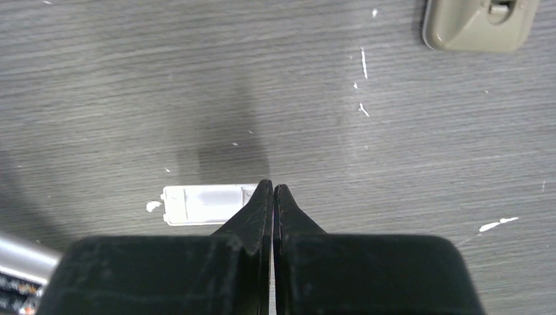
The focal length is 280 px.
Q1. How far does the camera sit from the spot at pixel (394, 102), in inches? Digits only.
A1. 6.4

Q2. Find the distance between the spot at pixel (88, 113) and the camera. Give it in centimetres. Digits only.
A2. 15.9

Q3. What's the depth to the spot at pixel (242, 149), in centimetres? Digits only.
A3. 17.0

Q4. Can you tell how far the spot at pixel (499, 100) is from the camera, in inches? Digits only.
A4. 6.5

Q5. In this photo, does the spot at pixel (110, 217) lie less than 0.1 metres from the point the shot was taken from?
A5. No

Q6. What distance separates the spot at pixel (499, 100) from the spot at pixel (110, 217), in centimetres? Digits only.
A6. 25.1

